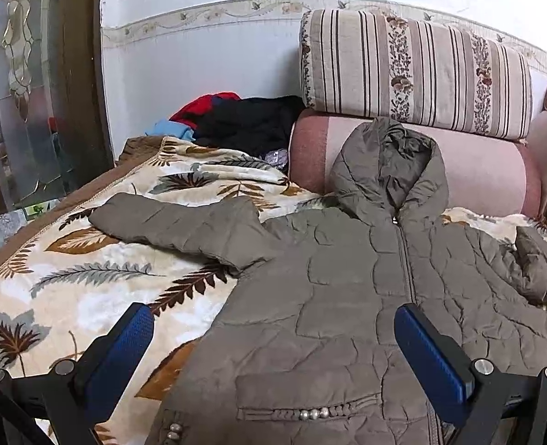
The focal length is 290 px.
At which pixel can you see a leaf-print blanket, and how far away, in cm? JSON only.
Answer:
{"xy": [59, 283], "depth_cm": 37.3}

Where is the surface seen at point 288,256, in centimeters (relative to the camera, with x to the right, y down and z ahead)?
(2.2, 5.1, 43.0)

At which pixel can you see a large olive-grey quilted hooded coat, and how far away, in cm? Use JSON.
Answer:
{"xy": [337, 307], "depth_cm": 33.9}

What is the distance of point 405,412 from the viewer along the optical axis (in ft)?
0.68

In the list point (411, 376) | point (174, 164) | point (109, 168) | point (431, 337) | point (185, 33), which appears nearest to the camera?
point (431, 337)

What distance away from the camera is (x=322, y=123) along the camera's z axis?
2.427ft

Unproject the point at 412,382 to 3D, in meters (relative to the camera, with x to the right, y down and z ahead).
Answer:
(0.143, 0.164, 0.235)

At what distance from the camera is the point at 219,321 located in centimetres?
31.3

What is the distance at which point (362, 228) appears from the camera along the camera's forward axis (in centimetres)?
50.6

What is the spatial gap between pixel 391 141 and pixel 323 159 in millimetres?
184

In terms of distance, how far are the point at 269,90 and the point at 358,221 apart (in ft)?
2.11

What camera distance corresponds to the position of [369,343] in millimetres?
289

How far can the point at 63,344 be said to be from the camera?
0.907 feet

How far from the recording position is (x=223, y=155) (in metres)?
0.78

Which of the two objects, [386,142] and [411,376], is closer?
[411,376]

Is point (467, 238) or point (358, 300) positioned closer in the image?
point (358, 300)

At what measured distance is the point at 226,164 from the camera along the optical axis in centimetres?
75.8

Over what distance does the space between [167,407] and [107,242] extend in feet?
1.23

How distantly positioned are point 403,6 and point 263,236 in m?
0.90
